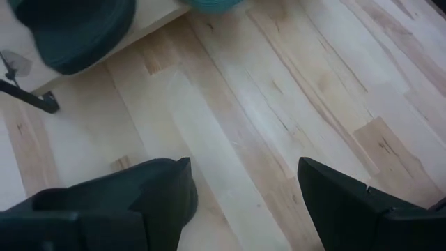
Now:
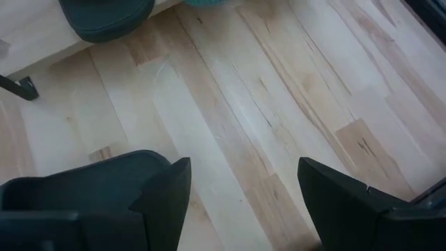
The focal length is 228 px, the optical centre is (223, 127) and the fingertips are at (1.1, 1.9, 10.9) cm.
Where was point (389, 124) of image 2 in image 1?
[410, 121]
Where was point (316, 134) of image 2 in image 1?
[334, 135]
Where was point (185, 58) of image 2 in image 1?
[197, 66]
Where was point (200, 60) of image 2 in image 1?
[212, 66]
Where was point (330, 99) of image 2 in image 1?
[347, 98]
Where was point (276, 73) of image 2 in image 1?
[289, 75]
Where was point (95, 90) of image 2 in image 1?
[113, 100]
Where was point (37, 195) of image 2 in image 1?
[63, 206]
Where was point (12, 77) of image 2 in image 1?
[35, 93]
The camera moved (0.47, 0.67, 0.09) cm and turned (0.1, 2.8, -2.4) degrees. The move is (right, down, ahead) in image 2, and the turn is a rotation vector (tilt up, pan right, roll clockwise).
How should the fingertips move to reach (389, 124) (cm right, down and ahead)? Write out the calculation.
Match in image 1: (410, 121)
Lens distortion: small
Corrected for the turn = (410, 121) rotated by (-0.1, -2.8, 2.4) degrees = (392, 129)
Disparity in y = 129 - 124 = 5 px, too small to triangulate
Depth ≈ 28.4 cm
Right of the camera ≈ 21.0 cm
Down from the camera ≈ -0.3 cm
Offset = (right, down, depth) - fingertips = (21.0, -0.3, 28.4) - (1.1, 1.9, 10.9) = (19.9, -2.2, 17.5) cm
Between the fingers? no
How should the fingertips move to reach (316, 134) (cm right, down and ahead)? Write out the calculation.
Match in image 1: (334, 135)
Lens distortion: small
Corrected for the turn = (334, 135) rotated by (-0.1, -2.8, 2.4) degrees = (320, 140)
Disparity in y = 140 - 134 = 6 px, too small to triangulate
Depth ≈ 27.4 cm
Right of the camera = (x - centre x) × depth / focal length = (316 - 223) × 27.4 / 228 = 11.2 cm
Down from the camera = (y - centre y) × depth / focal length = (134 - 127) × 27.4 / 228 = 0.8 cm
Offset = (right, down, depth) - fingertips = (11.2, 0.8, 27.4) - (1.1, 1.9, 10.9) = (10.1, -1.1, 16.5) cm
Between the fingers? no
